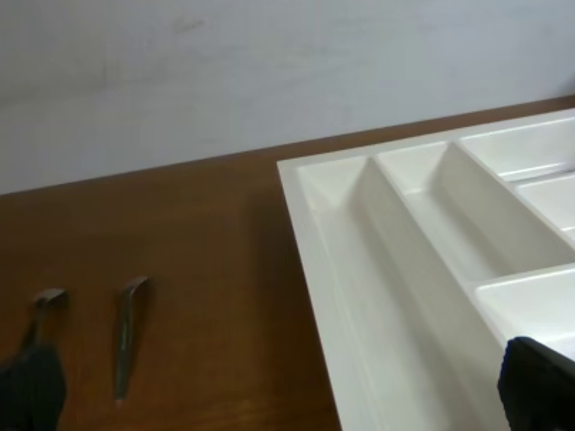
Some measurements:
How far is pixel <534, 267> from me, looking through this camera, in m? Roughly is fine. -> Around 0.33 m.
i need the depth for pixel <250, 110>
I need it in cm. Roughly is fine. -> Close to 58 cm.
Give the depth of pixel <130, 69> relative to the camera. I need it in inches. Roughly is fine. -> 21 in from the camera.
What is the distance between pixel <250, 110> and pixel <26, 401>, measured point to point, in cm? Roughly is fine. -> About 53 cm, straight-line.
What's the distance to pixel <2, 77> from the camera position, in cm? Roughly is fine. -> About 53 cm.
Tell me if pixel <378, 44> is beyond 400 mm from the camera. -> Yes
